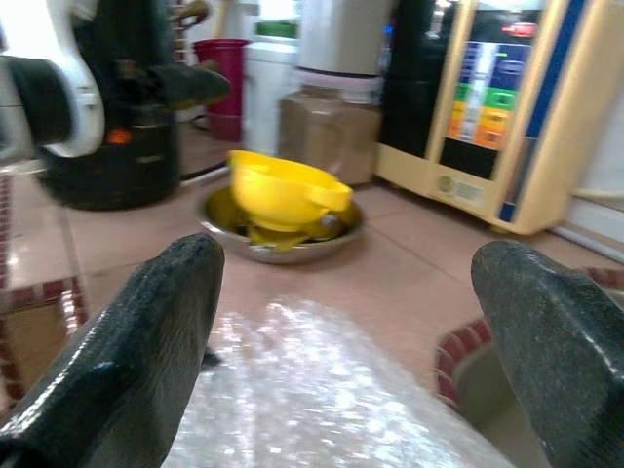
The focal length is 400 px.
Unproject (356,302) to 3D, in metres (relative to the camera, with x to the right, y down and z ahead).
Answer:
(0.036, 0.059, 0.307)

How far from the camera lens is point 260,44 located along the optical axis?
56.2cm

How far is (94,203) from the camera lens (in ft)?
1.320

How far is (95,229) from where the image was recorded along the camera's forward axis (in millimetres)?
380

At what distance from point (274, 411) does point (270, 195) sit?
0.207 m

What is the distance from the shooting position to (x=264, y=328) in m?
0.228

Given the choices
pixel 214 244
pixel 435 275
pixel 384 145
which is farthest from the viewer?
pixel 384 145

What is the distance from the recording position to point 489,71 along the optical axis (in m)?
0.394

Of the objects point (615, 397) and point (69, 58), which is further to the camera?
point (69, 58)

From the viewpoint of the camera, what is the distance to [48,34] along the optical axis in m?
0.225

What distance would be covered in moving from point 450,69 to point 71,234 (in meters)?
0.425

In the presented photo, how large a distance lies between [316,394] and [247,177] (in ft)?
0.716

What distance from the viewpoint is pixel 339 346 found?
0.202 m

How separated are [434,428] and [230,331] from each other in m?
0.124

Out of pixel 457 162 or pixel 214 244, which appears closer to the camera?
pixel 214 244

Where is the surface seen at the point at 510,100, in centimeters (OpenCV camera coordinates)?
(19.8, -12.5, 38.4)

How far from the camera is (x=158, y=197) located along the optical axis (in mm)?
431

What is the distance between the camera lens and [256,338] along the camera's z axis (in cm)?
22.2

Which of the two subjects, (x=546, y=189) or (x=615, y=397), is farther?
(x=546, y=189)

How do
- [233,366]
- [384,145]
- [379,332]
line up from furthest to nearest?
[384,145] > [379,332] > [233,366]

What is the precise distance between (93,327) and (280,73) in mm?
542

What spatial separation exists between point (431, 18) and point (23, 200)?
49.7 centimetres

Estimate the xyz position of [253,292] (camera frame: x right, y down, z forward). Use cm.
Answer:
(-4.4, 5.1, 30.7)
